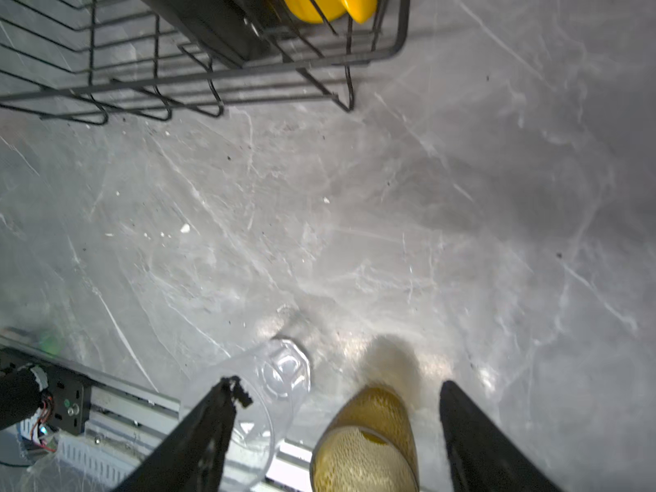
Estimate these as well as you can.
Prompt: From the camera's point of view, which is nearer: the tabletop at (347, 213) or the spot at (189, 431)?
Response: spot at (189, 431)

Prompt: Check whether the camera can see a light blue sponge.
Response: Nope

